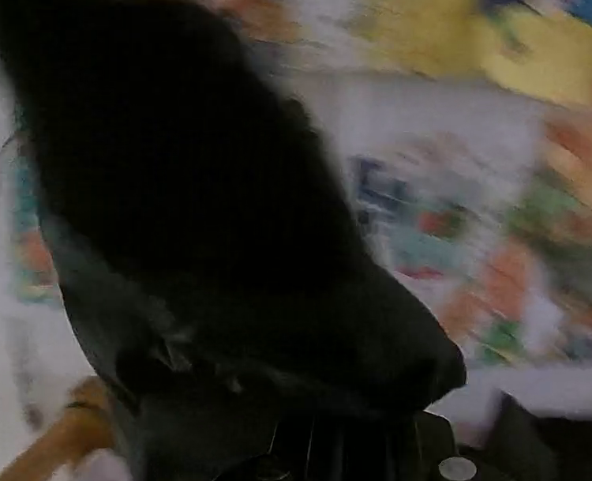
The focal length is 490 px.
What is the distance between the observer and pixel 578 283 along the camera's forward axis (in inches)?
24.20

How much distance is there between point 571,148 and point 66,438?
0.807m

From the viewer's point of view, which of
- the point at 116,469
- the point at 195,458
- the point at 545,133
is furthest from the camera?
the point at 545,133

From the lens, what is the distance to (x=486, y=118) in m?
0.590

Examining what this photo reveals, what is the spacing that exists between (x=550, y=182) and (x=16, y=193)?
0.812 meters

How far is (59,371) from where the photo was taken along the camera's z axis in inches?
29.17

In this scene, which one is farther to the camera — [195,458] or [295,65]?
[295,65]

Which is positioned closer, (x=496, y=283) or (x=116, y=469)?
(x=116, y=469)

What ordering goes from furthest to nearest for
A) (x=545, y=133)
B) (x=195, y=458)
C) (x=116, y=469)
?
(x=545, y=133) → (x=116, y=469) → (x=195, y=458)

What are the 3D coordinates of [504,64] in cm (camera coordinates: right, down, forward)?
(26.3, -23.0, 55.1)

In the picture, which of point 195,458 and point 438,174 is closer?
point 195,458

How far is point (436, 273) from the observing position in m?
0.632

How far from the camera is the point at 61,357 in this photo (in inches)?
28.95

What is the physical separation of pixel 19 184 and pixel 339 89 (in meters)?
0.523

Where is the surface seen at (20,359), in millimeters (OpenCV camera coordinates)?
(-504, 208, 752)

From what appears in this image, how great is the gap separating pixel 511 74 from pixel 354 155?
0.773ft

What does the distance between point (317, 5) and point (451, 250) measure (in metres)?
0.370

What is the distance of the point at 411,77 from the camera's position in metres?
0.590

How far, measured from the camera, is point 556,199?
1.957 ft

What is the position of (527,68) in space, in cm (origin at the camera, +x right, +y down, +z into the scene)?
(29.8, -22.9, 55.3)

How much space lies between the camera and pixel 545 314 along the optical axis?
630mm

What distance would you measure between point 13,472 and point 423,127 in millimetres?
692

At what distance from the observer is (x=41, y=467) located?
1.645ft
